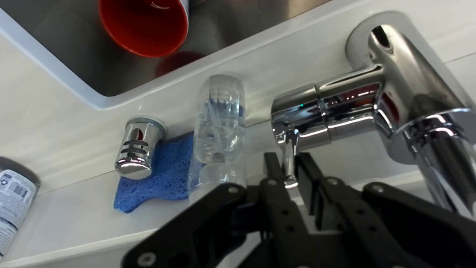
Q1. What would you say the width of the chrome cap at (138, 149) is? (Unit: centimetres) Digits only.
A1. 3.6

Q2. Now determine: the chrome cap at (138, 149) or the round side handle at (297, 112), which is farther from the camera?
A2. chrome cap

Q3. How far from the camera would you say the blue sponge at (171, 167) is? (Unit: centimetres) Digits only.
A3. 28.9

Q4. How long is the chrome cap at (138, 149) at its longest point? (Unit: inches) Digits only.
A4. 2.7

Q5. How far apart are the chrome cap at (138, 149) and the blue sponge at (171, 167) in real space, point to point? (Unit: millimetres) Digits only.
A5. 39

